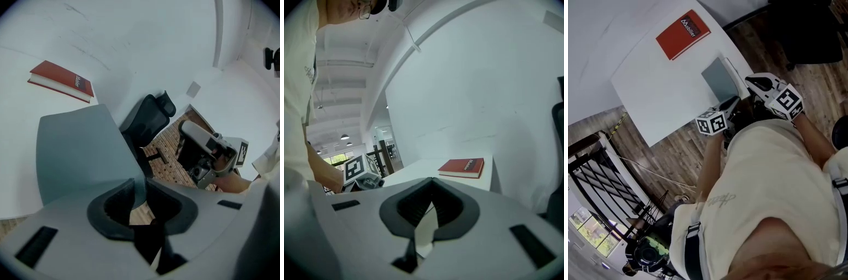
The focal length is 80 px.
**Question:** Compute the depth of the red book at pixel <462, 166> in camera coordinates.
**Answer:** ~426 mm

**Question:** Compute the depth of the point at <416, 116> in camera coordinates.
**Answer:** ~909 mm

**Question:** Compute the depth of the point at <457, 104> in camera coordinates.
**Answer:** ~558 mm

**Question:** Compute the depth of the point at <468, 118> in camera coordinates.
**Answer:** ~530 mm

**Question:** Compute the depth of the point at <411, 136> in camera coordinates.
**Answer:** ~1056 mm

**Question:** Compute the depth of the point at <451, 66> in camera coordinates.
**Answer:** ~504 mm

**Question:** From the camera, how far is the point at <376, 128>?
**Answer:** ~4153 mm

